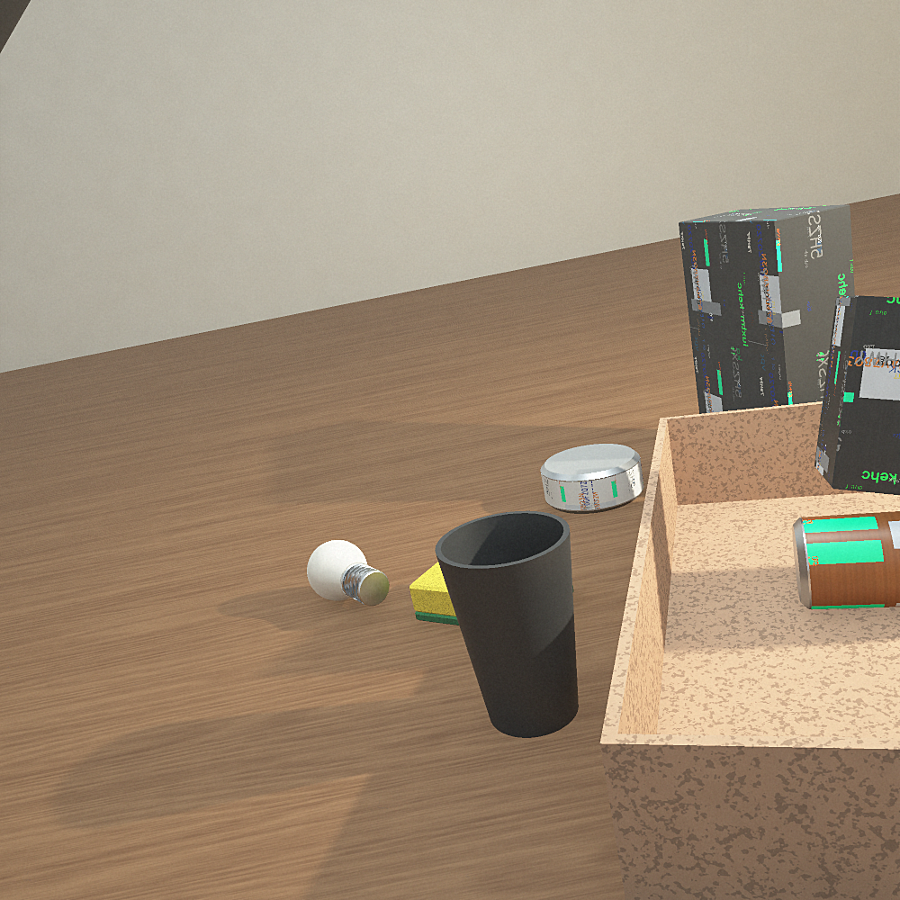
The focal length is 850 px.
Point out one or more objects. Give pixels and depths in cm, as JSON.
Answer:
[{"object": "can", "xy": [592, 478], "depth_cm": 69.1}, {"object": "bulb", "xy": [346, 574], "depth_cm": 60.0}]

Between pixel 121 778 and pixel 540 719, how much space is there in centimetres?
23.5

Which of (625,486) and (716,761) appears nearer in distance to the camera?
(716,761)

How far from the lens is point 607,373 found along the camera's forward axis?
1165mm

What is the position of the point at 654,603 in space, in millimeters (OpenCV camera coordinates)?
(110, 83, 459)

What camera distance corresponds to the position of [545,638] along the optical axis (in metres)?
0.416

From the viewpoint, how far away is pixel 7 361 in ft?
9.161

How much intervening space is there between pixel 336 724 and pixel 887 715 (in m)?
0.283

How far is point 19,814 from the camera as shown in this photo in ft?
1.498

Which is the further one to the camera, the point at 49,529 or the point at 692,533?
the point at 49,529

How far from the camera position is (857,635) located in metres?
0.462

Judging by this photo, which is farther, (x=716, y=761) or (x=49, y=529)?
(x=49, y=529)

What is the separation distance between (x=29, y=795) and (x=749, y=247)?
1.970 ft

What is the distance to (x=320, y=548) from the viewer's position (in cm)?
62.5

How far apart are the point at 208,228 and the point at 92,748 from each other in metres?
2.446

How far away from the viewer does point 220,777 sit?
0.454 m

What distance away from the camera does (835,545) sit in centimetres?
46.7

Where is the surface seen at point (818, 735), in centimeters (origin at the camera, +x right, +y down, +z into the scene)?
(17.0, 13.2, 39.2)
